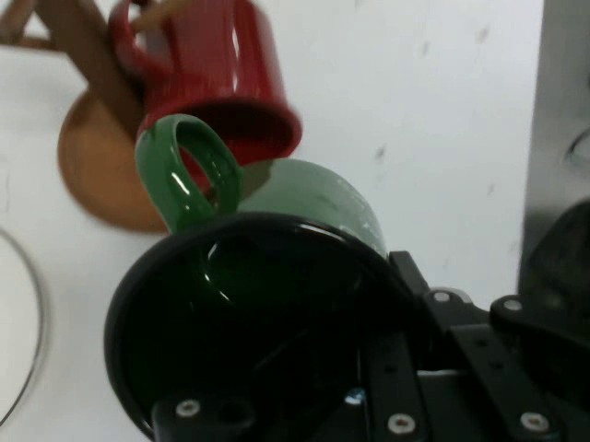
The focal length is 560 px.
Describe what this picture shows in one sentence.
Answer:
A black gripper is at a green mug with a dark interior, next to a red mug hanging by its handle on a wooden stand over a white surface.
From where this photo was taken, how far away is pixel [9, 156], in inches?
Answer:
16.5 inches
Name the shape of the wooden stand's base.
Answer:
Round, like a disc.
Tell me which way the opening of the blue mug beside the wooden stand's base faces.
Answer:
That mug is red, not blue; its opening faces down in the picture.
